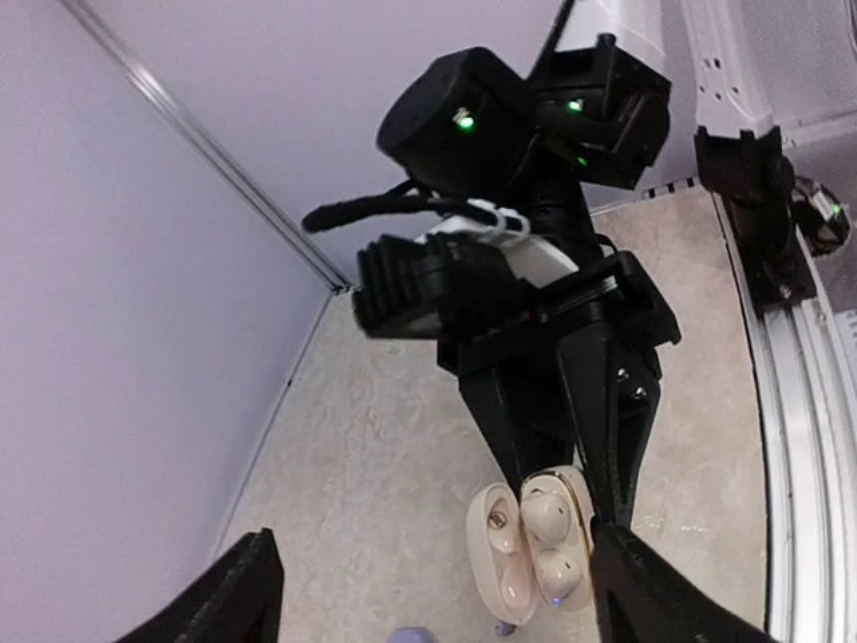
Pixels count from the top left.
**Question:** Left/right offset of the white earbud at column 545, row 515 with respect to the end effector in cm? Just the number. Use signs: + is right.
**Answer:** 4

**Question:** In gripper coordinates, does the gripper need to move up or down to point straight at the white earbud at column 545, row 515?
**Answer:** down

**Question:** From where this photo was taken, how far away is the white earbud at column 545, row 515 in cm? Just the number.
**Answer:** 14

